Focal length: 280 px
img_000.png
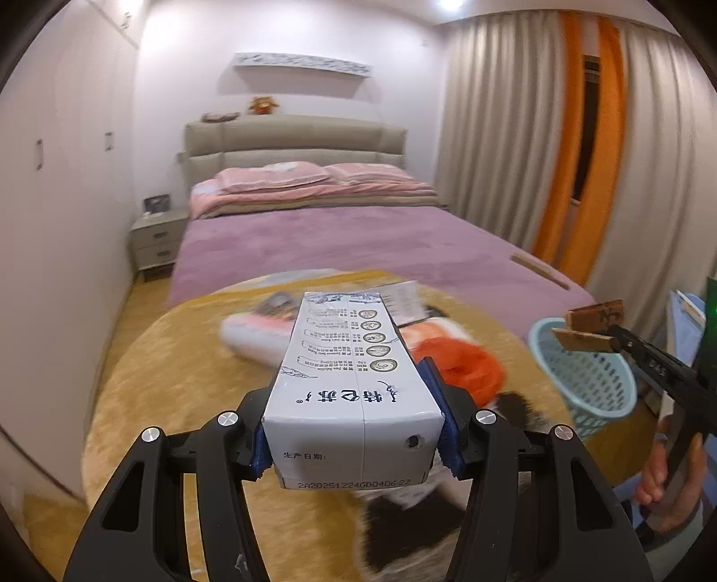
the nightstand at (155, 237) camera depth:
62.1 inches
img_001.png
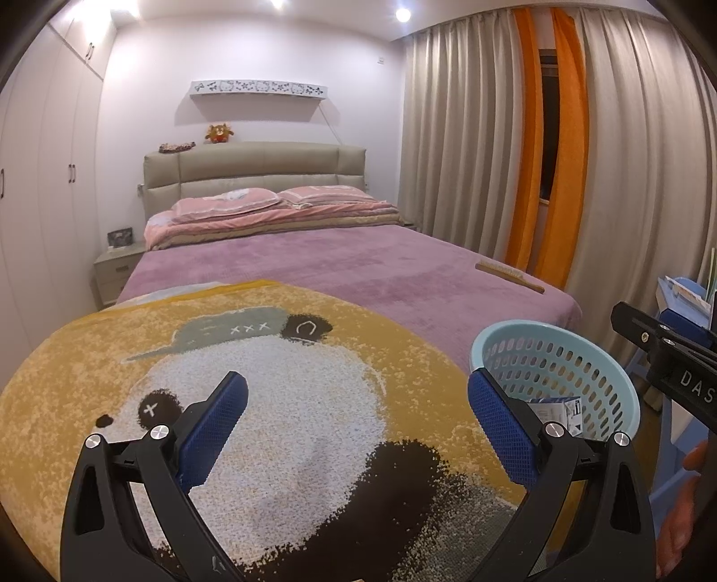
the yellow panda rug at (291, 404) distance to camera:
7.9 inches
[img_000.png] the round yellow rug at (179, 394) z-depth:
9.4 inches
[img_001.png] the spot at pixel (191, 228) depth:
50.1 inches
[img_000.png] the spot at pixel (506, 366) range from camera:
12.6 inches
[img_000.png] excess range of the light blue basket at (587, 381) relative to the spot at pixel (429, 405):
14.0 inches
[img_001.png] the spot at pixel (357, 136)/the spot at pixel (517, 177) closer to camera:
The spot at pixel (517, 177)
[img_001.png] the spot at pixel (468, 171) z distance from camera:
75.3 inches
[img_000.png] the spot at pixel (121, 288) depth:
53.1 inches
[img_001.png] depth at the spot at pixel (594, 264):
48.0 inches
